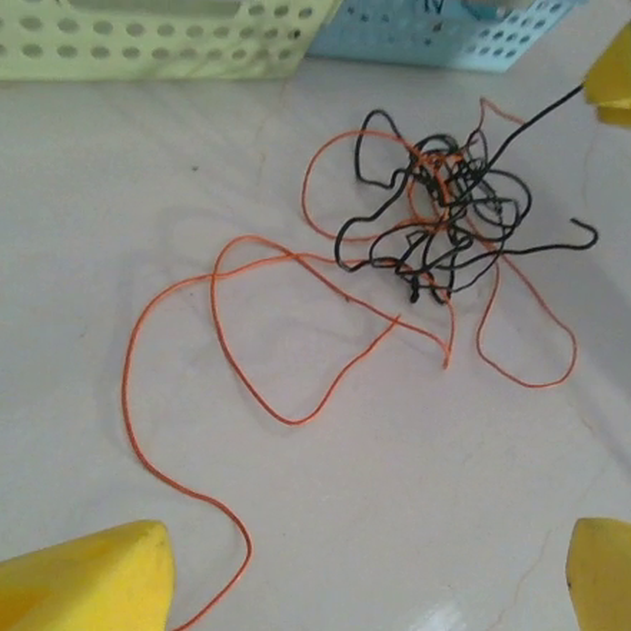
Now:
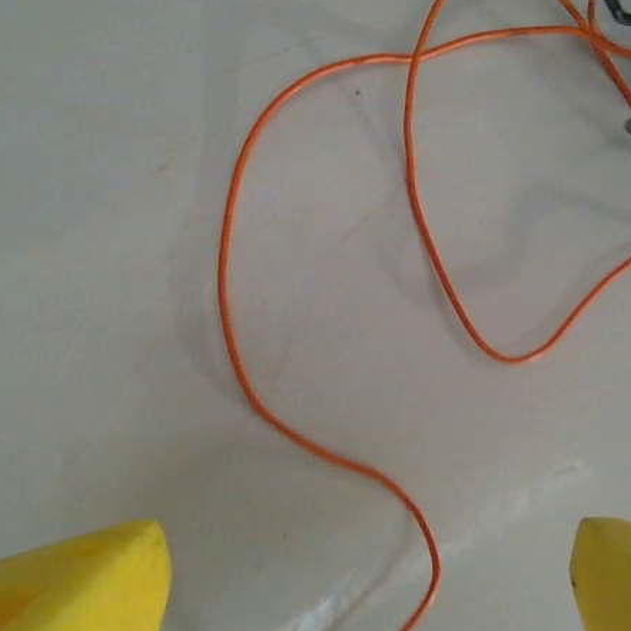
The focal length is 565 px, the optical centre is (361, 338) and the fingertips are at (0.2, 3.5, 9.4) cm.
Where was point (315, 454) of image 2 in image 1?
[178, 490]
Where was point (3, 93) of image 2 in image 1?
out of view
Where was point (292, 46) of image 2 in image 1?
[159, 272]
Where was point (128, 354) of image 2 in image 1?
[68, 437]
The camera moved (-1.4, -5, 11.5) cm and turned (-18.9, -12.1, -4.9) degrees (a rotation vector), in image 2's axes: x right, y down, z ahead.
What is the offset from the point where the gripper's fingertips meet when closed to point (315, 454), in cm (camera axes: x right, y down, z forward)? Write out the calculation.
Same point in image 1: (178, 490)
Lens distortion: small
With the camera's turn undone = (178, 490) rotated by (18.9, 12.1, 4.9) degrees = (304, 287)
Shift in y = 287 - 454 = -167 px
Pixels from centre = 287 - 338 = -51 px
Depth = (focal length · move down - pixels from centre · move ahead) / shift = (565 · (-5) - (-51) · 11.5) / (-167) = (-2825 - (-586.5)) / (-167) = -2238.5 / (-167) = 13.4 cm
Right of the camera = (x - centre x) · depth / focal length = (315 - 361) · 13.4 / 565 = -1.1 cm
Down from the camera = (y - centre y) · depth / focal length = (454 - 338) · 13.4 / 565 = 2.8 cm
From the fingertips = (right, down, depth) - fingertips = (-1.1, 2.8, 13.4) - (0.2, 3.5, 9.4) = (-1.3, -0.7, 4.0) cm
Between the fingers? no
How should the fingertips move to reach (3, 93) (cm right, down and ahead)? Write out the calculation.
Same point in image 1: out of view, so can't triangulate
Depth ≈ 12.1 cm
Right of the camera = (x - centre x) · depth / focal length = (3 - 361) · 12.1 / 565 = -7.7 cm
Down from the camera = (y - centre y) · depth / focal length = (93 - 338) · 12.1 / 565 = -5.2 cm
From the fingertips = (right, down, depth) - fingertips = (-7.7, -5.2, 12.1) - (0.2, 3.5, 9.4) = (-7.9, -8.7, 2.7) cm
Between the fingers? no
